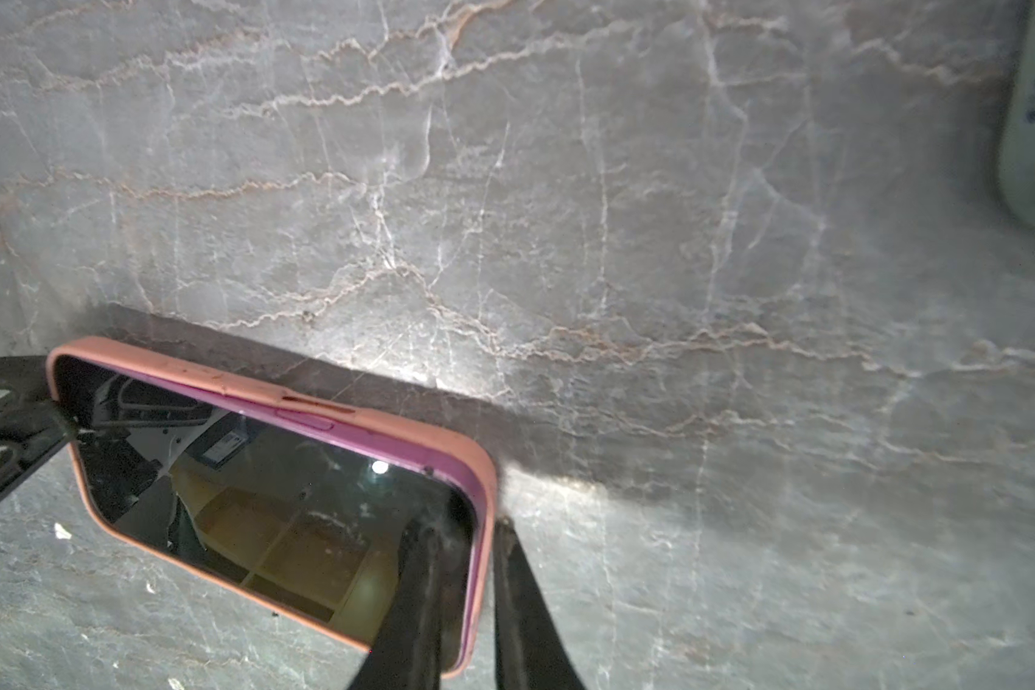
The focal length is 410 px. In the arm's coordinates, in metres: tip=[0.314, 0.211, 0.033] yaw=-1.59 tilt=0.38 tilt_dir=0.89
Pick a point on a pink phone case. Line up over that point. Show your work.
Pink phone case: pixel (483, 473)
Where the gripper would land: (474, 518)
Error right in the image ≈ 0.002 m
Error up in the image ≈ 0.010 m
Image right, in the arm's axes = (cos(yaw), sin(yaw)) = (cos(-1.59), sin(-1.59)) = (-0.019, -1.000)
Image up, in the arm's axes = (-sin(yaw), cos(yaw)) = (1.000, -0.019)
Move = error right × image right + error up × image up = 0.002 × (-0.019, -1.000) + 0.010 × (1.000, -0.019) = (0.010, -0.002) m
Target = tip + move = (0.314, 0.211) + (0.010, -0.002) = (0.324, 0.209) m
Length of the move = √(0.010² + (-0.002)²) = 0.010 m
Lined up to begin with (within 0.02 m)? 0.010 < 0.02, so yes
